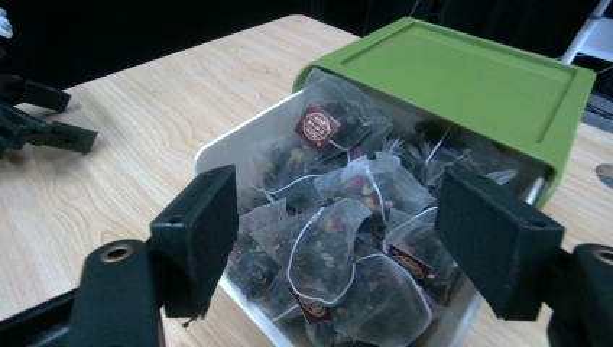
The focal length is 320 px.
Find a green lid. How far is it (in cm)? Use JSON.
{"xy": [512, 94], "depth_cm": 18.4}
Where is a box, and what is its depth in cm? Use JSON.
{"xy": [433, 73], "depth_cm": 20.0}
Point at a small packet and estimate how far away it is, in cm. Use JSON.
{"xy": [382, 314], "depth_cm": 13.7}
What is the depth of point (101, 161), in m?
0.309
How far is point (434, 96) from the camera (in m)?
0.178
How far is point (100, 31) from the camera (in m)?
0.721
